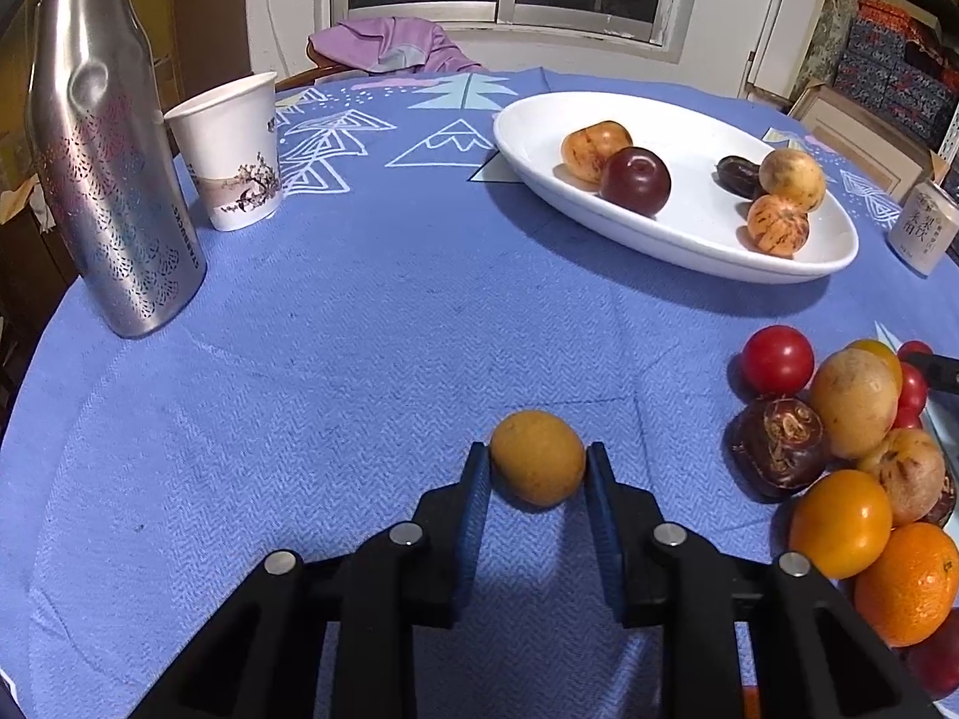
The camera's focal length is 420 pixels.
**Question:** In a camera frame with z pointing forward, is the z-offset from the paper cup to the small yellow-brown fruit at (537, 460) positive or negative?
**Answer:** negative

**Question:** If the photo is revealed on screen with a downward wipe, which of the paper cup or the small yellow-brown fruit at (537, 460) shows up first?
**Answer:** the paper cup

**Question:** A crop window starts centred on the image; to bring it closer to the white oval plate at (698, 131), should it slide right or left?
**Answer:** right

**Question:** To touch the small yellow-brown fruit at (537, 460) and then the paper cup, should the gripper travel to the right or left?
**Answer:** left

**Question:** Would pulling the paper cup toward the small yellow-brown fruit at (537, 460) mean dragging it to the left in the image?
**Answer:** no

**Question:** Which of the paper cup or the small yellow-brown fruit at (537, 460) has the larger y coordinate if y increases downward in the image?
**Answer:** the small yellow-brown fruit

